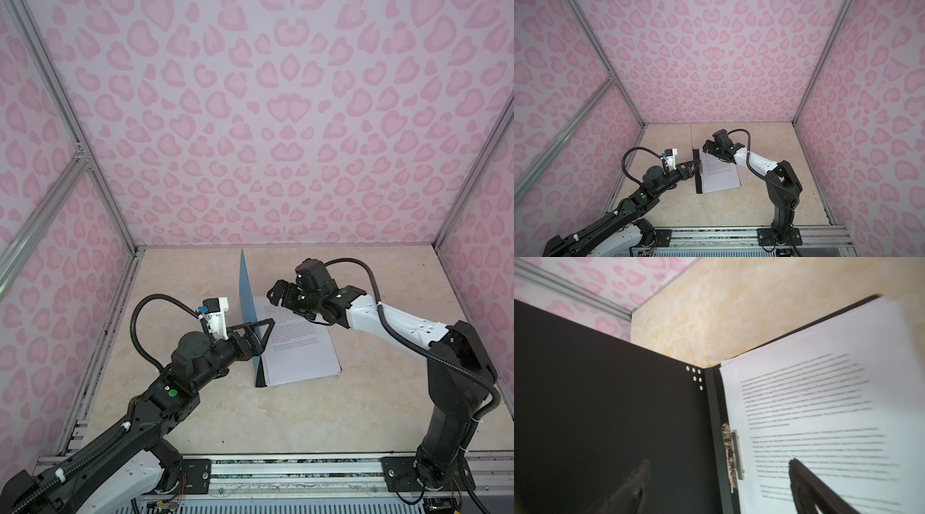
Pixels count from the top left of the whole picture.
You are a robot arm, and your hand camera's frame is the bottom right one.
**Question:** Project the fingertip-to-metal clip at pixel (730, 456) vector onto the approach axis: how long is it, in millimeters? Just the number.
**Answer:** 107

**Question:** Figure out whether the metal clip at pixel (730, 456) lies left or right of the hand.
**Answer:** right

